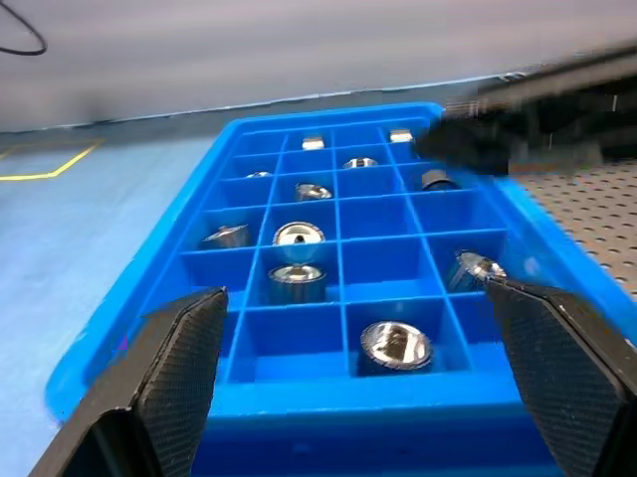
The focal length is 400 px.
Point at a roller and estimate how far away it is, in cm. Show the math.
Pixel: (394, 343)
Opposite edges: (361, 346), (431, 346)
Apparent size = 431 − 361 = 70 px
Real size ≈ 3.4 cm
Depth = focal length × real size / apparent size = 400 × 3.4 / 70 = 19.4 cm
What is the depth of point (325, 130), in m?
0.418
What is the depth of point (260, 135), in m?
0.419
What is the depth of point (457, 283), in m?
0.231
